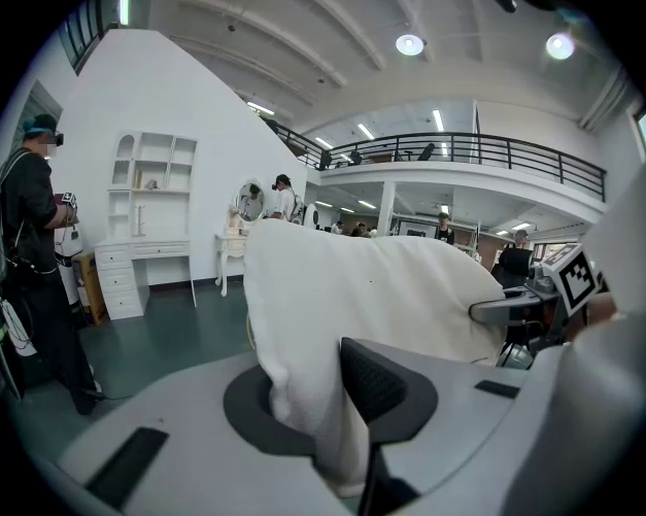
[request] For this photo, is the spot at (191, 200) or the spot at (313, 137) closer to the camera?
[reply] The spot at (191, 200).
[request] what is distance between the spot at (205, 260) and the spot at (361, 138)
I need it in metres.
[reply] 7.26 m.
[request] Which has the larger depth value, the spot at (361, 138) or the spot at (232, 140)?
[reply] The spot at (361, 138).
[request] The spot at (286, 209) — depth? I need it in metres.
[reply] 1.81 m.
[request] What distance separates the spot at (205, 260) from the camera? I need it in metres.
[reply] 1.88 m.
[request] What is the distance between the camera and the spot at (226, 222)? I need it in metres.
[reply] 1.98 m.
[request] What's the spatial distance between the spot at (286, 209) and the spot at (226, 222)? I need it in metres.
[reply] 0.95 m.
